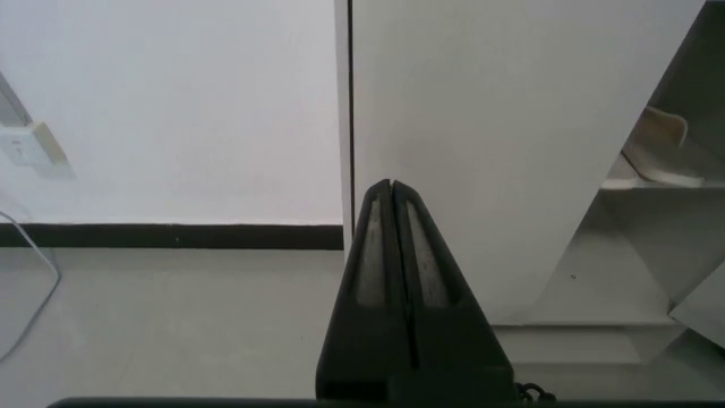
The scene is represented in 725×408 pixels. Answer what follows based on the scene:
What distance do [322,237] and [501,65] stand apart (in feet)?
1.711

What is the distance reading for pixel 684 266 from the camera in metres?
0.487

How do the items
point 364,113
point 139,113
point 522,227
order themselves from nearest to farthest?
point 364,113
point 522,227
point 139,113

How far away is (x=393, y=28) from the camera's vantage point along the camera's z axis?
23.7 cm

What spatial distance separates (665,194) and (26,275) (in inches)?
42.74

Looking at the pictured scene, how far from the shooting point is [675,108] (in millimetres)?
506

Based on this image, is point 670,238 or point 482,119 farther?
point 670,238

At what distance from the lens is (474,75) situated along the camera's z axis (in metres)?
0.258

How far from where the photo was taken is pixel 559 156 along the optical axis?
30.4 cm

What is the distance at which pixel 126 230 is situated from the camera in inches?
28.26

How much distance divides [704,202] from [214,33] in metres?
0.653

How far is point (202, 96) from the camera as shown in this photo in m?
0.543

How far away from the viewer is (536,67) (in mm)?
254

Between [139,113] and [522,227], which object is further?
[139,113]

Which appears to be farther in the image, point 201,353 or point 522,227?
point 201,353

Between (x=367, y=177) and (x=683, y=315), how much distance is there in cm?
46.4

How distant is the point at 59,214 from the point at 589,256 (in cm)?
92.8

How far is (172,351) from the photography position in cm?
59.6

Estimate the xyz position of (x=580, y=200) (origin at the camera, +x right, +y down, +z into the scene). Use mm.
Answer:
(198, -9, 336)

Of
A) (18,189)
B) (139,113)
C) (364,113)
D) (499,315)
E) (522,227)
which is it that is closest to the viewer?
(364,113)

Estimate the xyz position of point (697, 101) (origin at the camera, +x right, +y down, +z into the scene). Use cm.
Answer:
(42.8, -13.8, 47.4)

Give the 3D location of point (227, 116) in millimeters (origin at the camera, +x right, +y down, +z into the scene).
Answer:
(-201, -141, 563)

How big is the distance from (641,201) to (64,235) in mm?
1023
